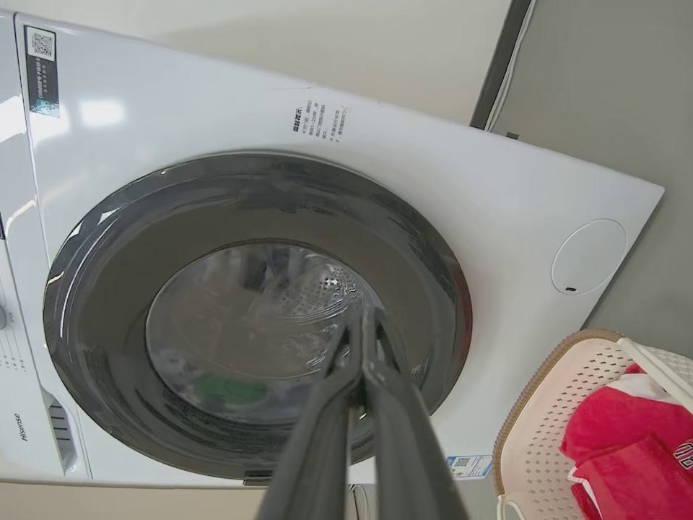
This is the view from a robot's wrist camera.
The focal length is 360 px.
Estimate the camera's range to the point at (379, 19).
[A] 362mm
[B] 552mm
B
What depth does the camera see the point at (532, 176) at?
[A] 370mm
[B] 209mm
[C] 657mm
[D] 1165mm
A
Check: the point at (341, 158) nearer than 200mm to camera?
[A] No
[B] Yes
A
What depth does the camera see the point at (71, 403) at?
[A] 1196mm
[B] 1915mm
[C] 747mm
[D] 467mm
D
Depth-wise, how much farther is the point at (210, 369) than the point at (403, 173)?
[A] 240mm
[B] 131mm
B
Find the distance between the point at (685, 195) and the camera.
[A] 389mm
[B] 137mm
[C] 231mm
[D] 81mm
A
